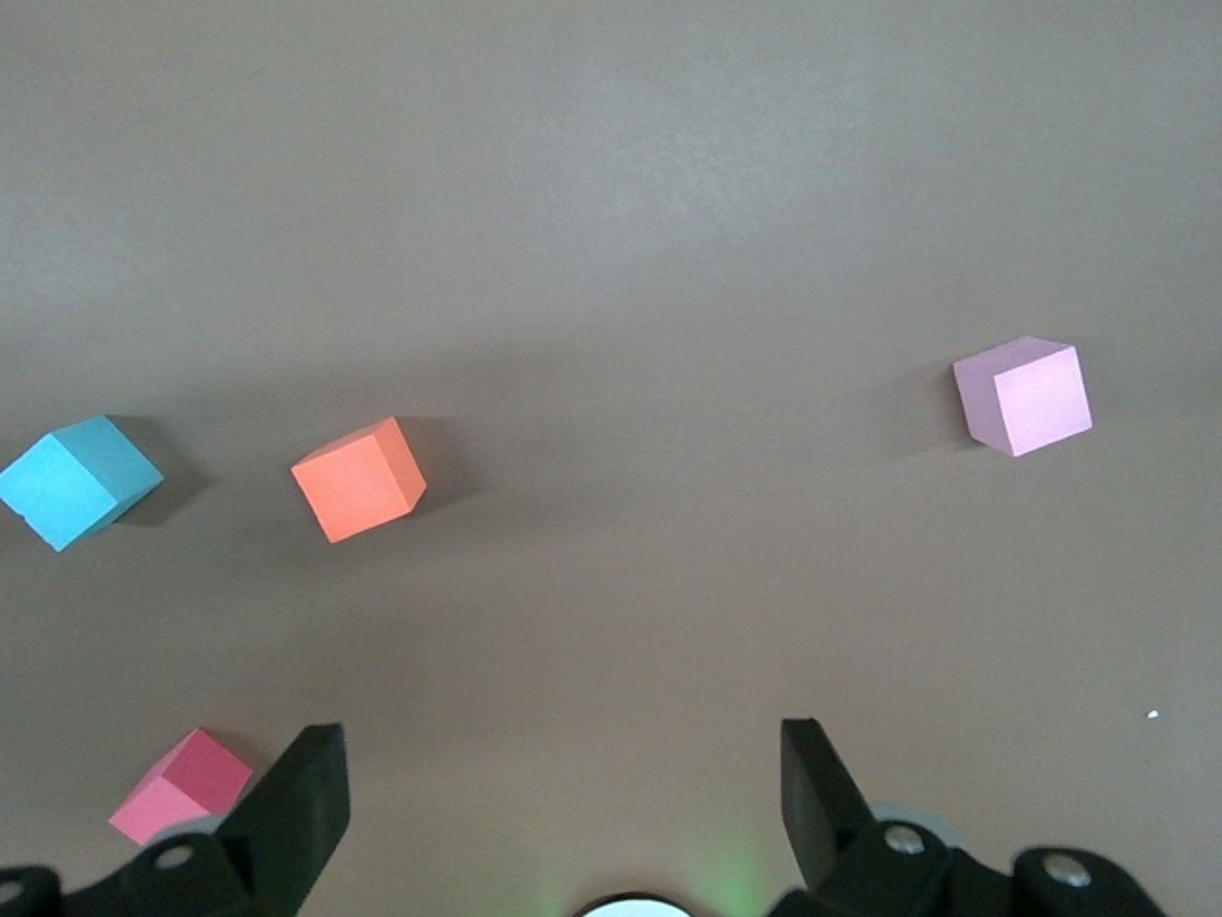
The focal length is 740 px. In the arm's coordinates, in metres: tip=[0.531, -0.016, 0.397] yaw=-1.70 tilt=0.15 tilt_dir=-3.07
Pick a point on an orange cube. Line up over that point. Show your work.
Orange cube: at (363, 482)
Where the gripper would land: (579, 401)
Error right in the image ≈ -0.146 m
Error up in the image ≈ -0.042 m
Image right, in the arm's axes = (cos(yaw), sin(yaw)) = (cos(-1.70), sin(-1.70)) = (-0.129, -0.992)
Image up, in the arm's axes = (-sin(yaw), cos(yaw)) = (0.992, -0.129)
Move = error right · image right + error up · image up = -0.146 · (-0.129, -0.992) + (-0.042) · (0.992, -0.129) = (-0.023, 0.150) m
Goal = tip + move = (0.531, -0.016) + (-0.023, 0.150) = (0.508, 0.134) m
Distance to move = √((-0.023)² + 0.150²) = 0.152 m
Lined up before moving (within 0.02 m)? 0.152 ≥ 0.02, so no
